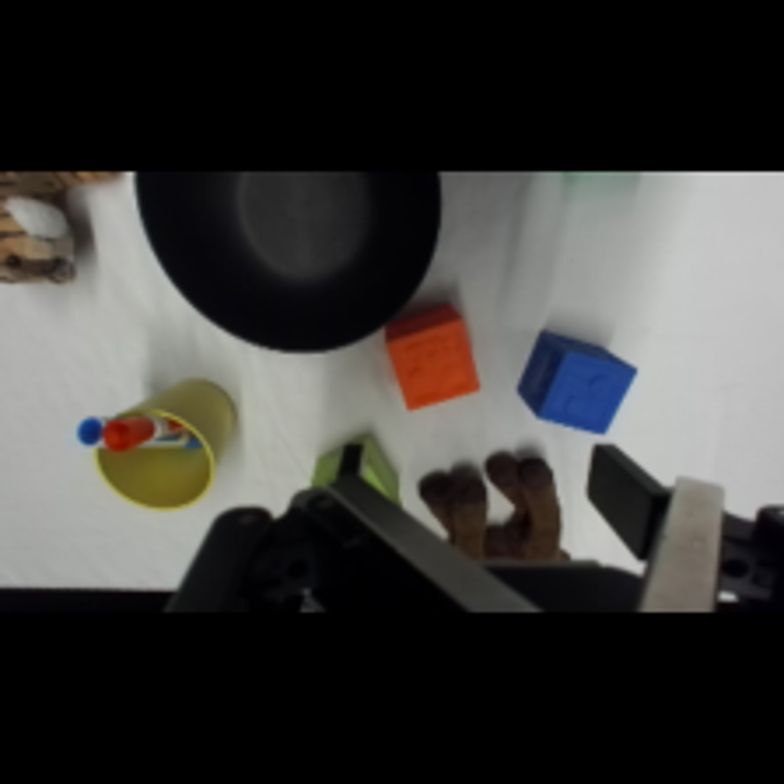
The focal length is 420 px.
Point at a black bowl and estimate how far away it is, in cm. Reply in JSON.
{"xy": [278, 260], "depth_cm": 31.6}
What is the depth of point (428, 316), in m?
0.32
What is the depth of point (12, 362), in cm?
34.2
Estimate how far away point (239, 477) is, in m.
0.39
